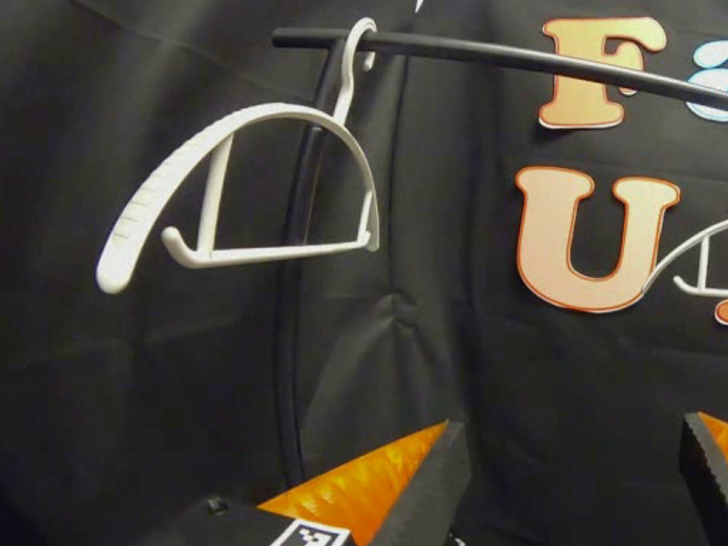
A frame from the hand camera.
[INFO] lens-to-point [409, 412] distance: 103.0 cm.
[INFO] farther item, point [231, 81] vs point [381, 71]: Point [381, 71].
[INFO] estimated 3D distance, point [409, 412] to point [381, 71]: 87.2 cm.
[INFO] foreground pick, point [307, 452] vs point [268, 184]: Point [268, 184].
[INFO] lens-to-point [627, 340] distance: 78.0 cm.
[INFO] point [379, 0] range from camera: 86.8 cm.
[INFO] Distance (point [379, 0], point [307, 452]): 109.7 cm.
